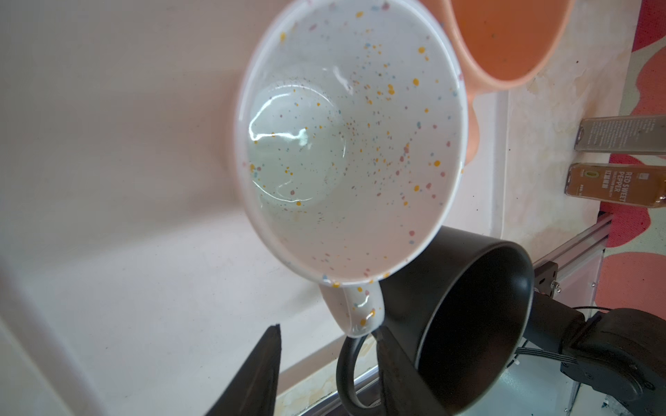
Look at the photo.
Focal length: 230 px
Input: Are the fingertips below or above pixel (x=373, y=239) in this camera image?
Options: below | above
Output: below
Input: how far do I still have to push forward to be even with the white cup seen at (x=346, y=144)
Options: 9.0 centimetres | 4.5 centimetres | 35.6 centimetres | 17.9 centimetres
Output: 9.0 centimetres
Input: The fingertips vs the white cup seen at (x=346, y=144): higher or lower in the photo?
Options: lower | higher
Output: lower
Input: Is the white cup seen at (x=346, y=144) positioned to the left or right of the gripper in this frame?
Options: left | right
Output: right
